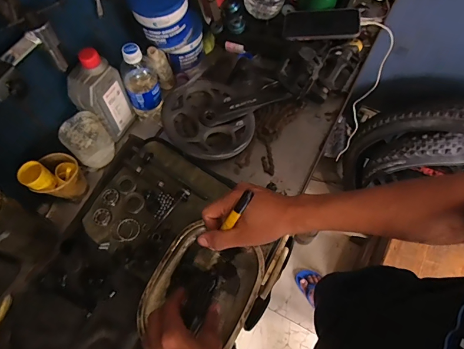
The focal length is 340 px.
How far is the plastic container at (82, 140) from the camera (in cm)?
61.2
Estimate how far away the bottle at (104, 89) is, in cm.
60.3
